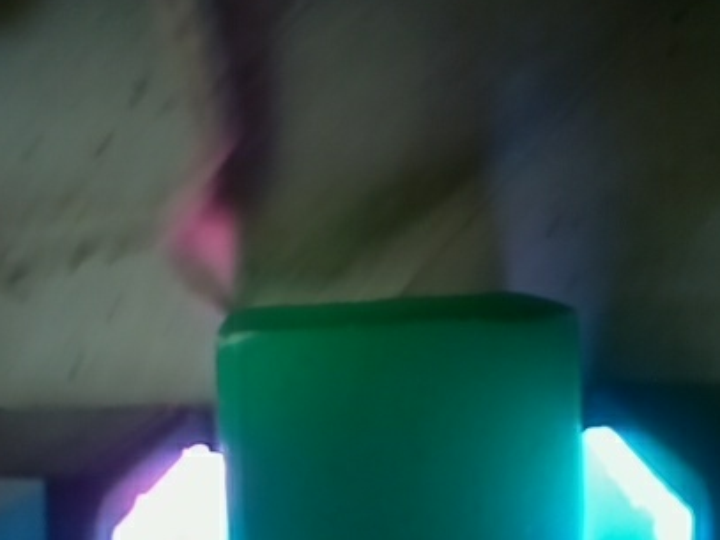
Query: What is the distance between the camera and the point at x=628, y=117?
Result: 2.9 in
Query: Please tell me the depth of the point at x=15, y=282 as seen from the camera.
Result: 2.7 in
Query: Please compute the straight-line distance between the point at x=628, y=117 and the point at x=413, y=98.
Result: 1.1 in
Query: In this picture, how far from the camera is the point at x=220, y=64?
Result: 2.7 in
Query: Along the viewing direction, how far away is the point at x=706, y=146?
Result: 2.9 in
Query: please estimate depth for the point at x=413, y=98
Result: 2.8 in
